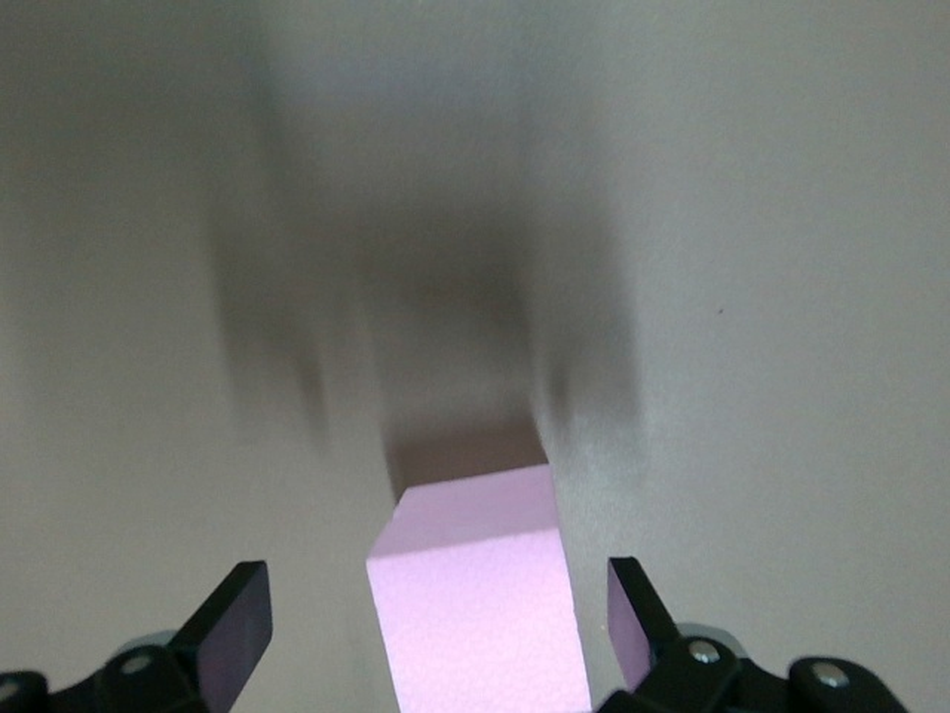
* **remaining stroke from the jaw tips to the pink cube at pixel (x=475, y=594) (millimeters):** 7
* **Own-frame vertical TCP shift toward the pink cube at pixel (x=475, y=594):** down
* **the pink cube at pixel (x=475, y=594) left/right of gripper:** right
